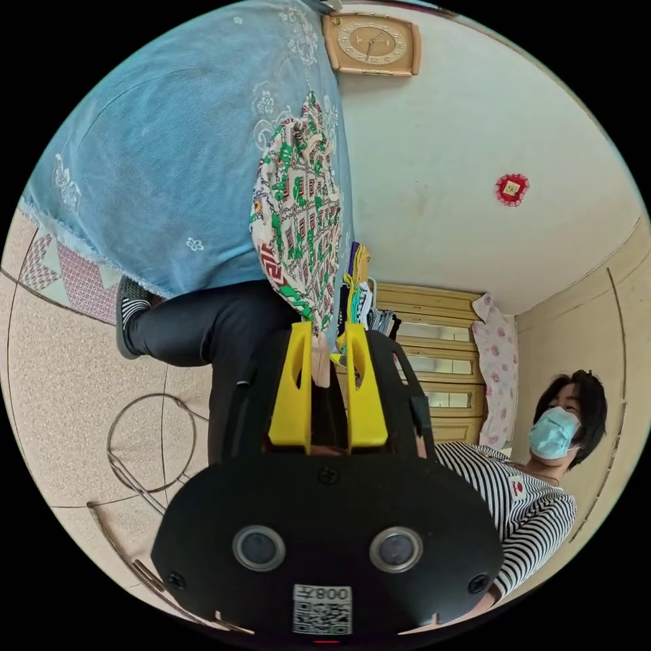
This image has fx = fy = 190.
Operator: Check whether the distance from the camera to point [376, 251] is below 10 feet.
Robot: yes
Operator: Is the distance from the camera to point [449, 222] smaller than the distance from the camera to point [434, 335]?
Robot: yes
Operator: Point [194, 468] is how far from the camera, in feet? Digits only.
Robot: 2.2
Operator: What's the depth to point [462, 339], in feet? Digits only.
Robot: 6.3
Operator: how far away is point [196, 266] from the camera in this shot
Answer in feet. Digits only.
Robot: 0.7
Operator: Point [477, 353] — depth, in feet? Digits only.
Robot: 6.1
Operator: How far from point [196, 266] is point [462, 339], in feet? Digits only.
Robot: 8.1
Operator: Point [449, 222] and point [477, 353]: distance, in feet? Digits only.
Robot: 5.2
